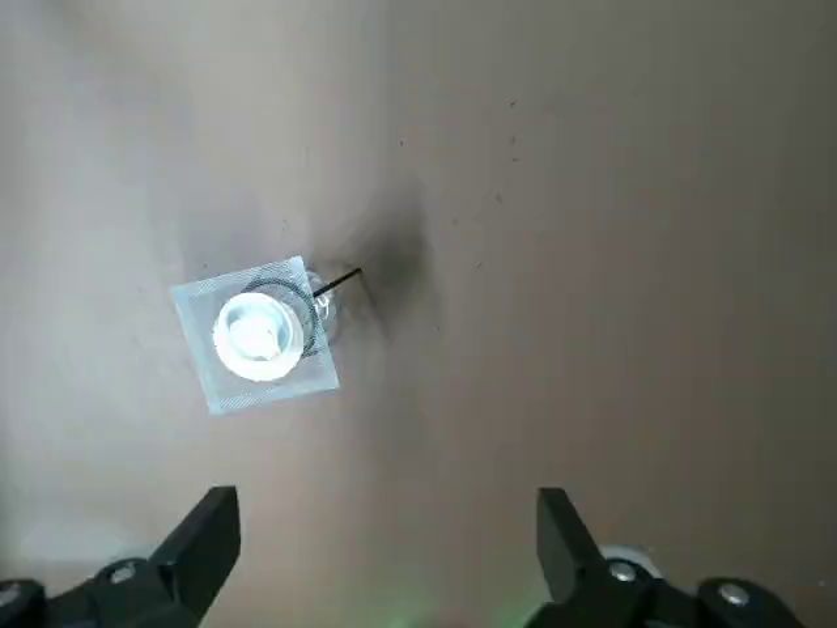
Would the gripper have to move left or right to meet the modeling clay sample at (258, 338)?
left
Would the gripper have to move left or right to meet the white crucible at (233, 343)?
left
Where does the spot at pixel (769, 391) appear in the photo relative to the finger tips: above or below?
above
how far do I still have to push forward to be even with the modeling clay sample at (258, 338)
30.8cm
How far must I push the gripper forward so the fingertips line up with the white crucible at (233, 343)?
30.9cm
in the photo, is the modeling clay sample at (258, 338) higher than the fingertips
yes
